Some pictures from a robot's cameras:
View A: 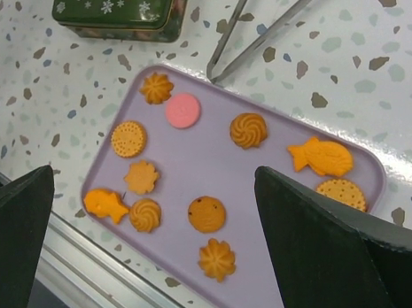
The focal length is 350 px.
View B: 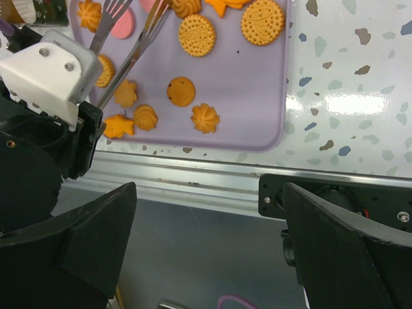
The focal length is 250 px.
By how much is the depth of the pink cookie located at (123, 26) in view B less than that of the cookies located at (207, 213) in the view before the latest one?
5.2 centimeters
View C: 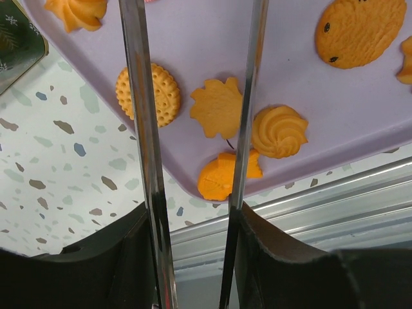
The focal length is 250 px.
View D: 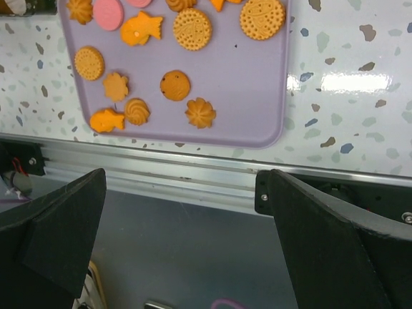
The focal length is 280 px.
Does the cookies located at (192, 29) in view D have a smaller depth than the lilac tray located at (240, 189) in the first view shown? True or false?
true
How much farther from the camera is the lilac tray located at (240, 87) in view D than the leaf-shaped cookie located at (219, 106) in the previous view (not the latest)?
18.6 centimeters
